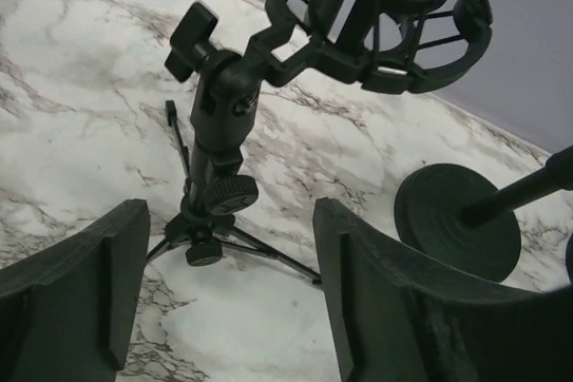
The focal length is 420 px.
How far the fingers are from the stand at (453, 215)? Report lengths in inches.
10.2 inches
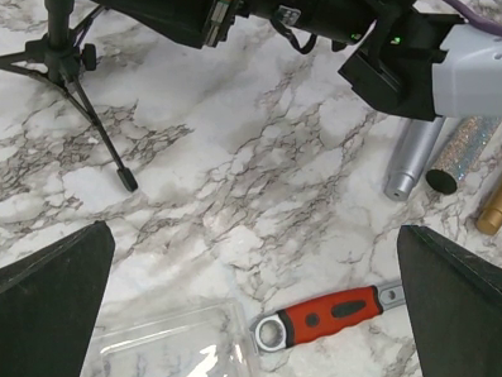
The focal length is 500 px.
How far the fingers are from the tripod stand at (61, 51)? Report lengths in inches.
11.9 inches
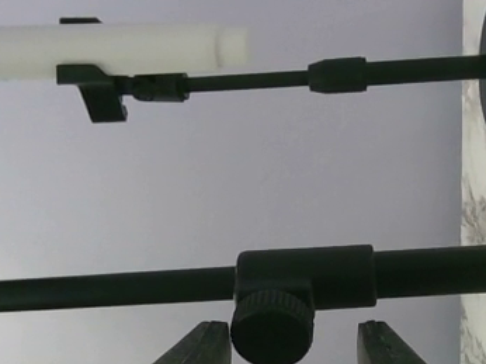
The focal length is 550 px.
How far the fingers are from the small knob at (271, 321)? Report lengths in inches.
0.4 inches
